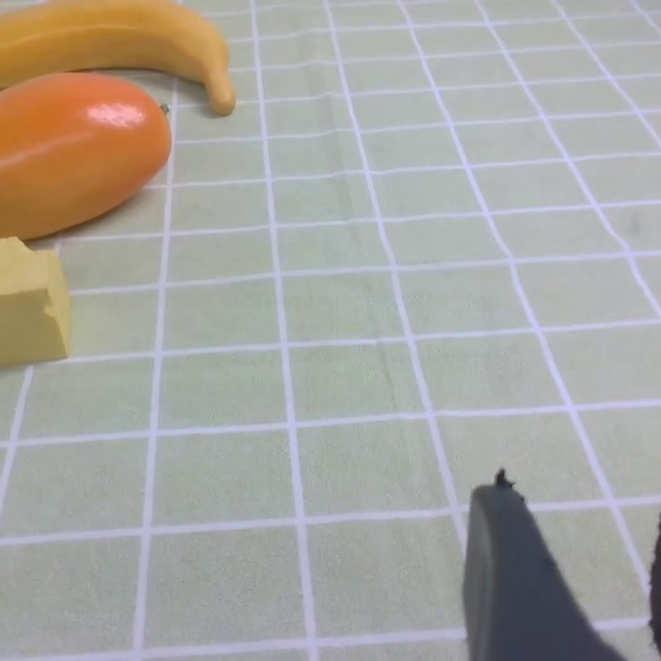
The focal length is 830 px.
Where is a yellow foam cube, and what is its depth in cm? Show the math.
Pixel: (6, 281)
Endpoints: (0, 239), (15, 365)
Apparent span = √((15 - 0)² + (365 - 239)²) = 127 px
Actual span ≈ 4.8 cm
Distance = focal length × actual span / apparent span = 830 × 4.8 / 127 = 31.4 cm
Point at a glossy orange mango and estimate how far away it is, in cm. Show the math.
Pixel: (50, 152)
Endpoints: (4, 91), (55, 231)
Apparent span = √((55 - 4)² + (231 - 91)²) = 149 px
Actual span ≈ 6.5 cm
Distance = focal length × actual span / apparent span = 830 × 6.5 / 149 = 36.2 cm
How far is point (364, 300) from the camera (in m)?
0.335
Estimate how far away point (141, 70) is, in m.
0.492
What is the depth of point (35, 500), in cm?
27.1
